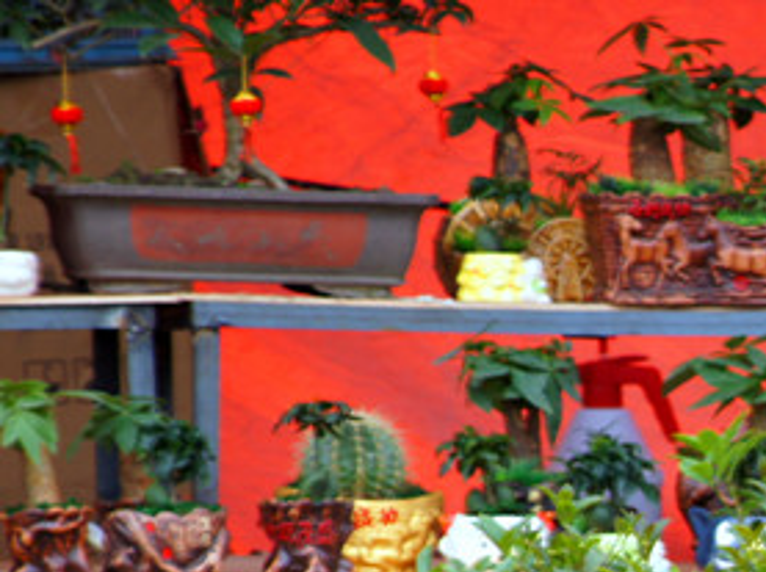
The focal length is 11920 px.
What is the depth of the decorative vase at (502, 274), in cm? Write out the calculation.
Opposite edges: (455, 279), (547, 280)
Actual span ≈ 12.2 cm
Span in the image = sqrt((547 - 455)^2 + (280 - 279)^2) = 92 px
Depth = focal length * actual span / span in the image = 11920 * 12.2 / 92 = 1580.7 cm
